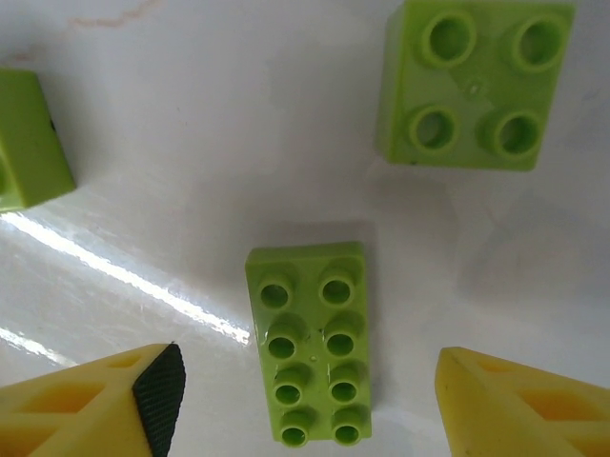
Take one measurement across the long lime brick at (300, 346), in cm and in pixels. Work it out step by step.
True size ≈ 3.1 cm
Edges: (258, 350), (368, 342)
Apparent size = √((368 − 258)² + (350 − 342)²) = 110 px
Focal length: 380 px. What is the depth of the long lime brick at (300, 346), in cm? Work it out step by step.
Distance from the camera = focal length × true size / apparent size = 380 × 3.1 / 110 = 10.7 cm
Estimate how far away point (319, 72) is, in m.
0.09
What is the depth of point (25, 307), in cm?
11.7
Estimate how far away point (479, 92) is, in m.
0.07
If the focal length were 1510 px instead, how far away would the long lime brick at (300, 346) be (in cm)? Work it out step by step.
Distance from the camera = focal length × true size / apparent size = 1510 × 3.1 / 110 = 42.6 cm
